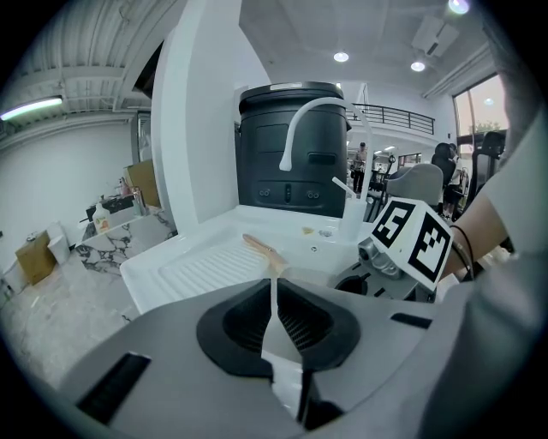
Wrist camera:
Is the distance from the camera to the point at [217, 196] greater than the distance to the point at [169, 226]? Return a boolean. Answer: false
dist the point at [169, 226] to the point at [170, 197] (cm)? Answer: The distance separating the point at [169, 226] and the point at [170, 197] is roughly 19.4 centimetres.
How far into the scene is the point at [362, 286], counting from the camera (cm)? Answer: The distance from the camera to the point at [362, 286] is 12.7 centimetres.
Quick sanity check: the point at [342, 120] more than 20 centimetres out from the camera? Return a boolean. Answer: true
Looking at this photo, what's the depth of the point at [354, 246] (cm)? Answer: In this image, the depth of the point at [354, 246] is roughly 31.7 centimetres.
